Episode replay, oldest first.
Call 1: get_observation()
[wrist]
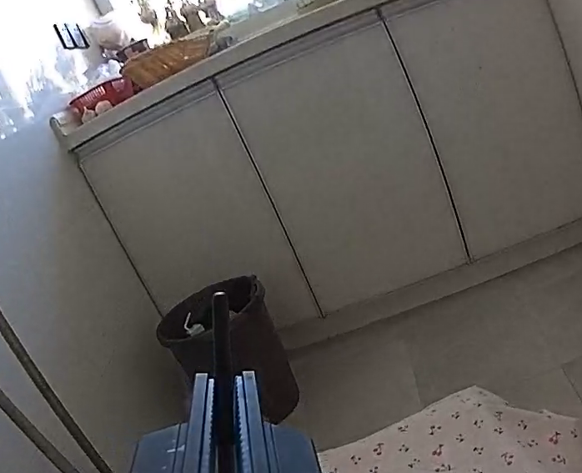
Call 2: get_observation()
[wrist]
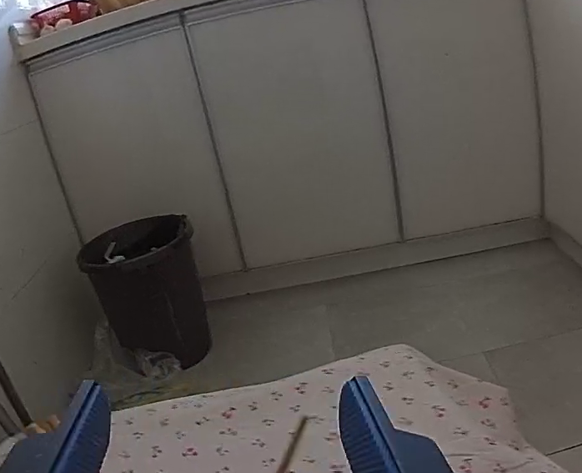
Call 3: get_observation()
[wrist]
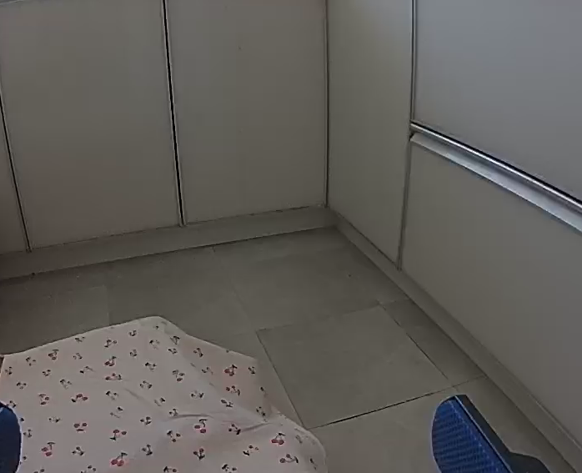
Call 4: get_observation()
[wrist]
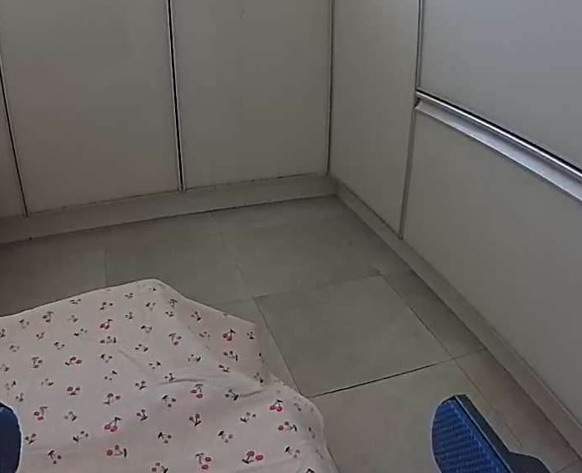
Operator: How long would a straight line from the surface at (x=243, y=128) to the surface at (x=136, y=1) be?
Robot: Around 0.418 metres
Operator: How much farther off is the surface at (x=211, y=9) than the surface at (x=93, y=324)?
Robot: Around 0.567 metres
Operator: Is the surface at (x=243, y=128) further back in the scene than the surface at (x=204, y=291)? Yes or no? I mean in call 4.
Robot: Yes
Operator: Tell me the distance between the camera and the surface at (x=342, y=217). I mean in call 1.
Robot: Around 1.217 metres
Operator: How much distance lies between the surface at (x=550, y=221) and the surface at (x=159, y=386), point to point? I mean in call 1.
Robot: Around 1.065 metres
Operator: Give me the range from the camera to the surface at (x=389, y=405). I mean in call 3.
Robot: Around 0.857 metres
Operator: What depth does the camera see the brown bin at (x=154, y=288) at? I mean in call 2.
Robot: Around 0.997 metres
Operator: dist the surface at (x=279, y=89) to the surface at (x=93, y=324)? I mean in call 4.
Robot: Around 0.880 metres
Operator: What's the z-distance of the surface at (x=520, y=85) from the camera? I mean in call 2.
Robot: Around 1.134 metres
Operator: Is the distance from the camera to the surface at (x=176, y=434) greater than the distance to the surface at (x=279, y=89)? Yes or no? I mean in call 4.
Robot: No
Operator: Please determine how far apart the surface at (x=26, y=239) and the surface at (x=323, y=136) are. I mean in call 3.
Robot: Around 0.820 metres
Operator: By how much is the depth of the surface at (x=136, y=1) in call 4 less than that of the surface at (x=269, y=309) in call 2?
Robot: 0.249 metres
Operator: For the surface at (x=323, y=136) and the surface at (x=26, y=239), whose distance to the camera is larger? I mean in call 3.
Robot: The surface at (x=323, y=136)
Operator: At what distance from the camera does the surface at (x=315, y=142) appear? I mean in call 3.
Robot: Around 1.349 metres
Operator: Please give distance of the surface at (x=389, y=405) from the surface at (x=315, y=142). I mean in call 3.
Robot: Around 0.739 metres
